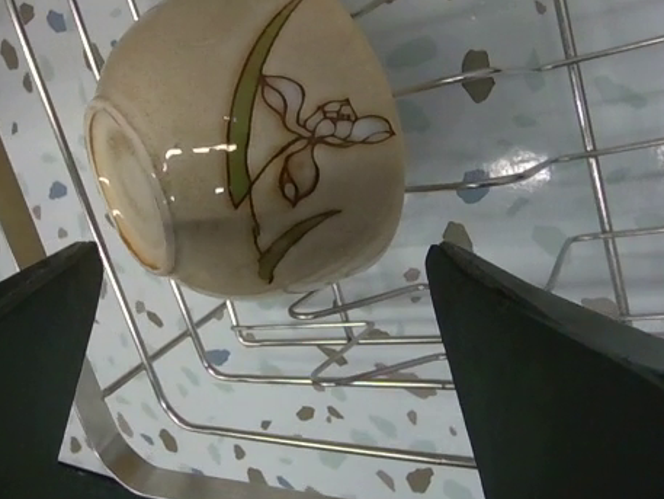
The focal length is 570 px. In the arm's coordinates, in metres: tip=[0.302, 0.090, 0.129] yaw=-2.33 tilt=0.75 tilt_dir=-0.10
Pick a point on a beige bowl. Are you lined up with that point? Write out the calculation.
Beige bowl: pixel (247, 144)
Going straight down, the gripper lands at: (275, 242)
Offset right in the image ≈ -0.006 m
Offset up in the image ≈ 0.028 m
Image right, in the arm's axes = (cos(yaw), sin(yaw)) = (cos(-2.33), sin(-2.33)) = (-0.688, -0.725)
Image up, in the arm's axes = (-sin(yaw), cos(yaw)) = (0.725, -0.688)
Move = offset right * image right + offset up * image up = -0.006 * (-0.688, -0.725) + 0.028 * (0.725, -0.688) = (0.024, -0.015) m
Goal = tip + move = (0.302, 0.090) + (0.024, -0.015) = (0.326, 0.075) m
Length of the move = sqrt(0.024^2 + (-0.015)^2) = 0.028 m
Lined up (within 0.02 m)? 0.028 >= 0.02, so no
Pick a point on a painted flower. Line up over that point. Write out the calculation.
Painted flower: pixel (334, 127)
Going straight down, the gripper lands at: (275, 242)
Offset right in the image ≈ 0.011 m
Offset up in the image ≈ 0.031 m
Image right, in the arm's axes = (cos(yaw), sin(yaw)) = (cos(-2.33), sin(-2.33)) = (-0.688, -0.725)
Image up, in the arm's axes = (-sin(yaw), cos(yaw)) = (0.725, -0.688)
Move = offset right * image right + offset up * image up = 0.011 * (-0.688, -0.725) + 0.031 * (0.725, -0.688) = (0.015, -0.029) m
Goal = tip + move = (0.302, 0.090) + (0.015, -0.029) = (0.317, 0.061) m
Length of the move = sqrt(0.015^2 + (-0.029)^2) = 0.033 m
Lined up already (within 0.02 m)? 0.033 >= 0.02, so no
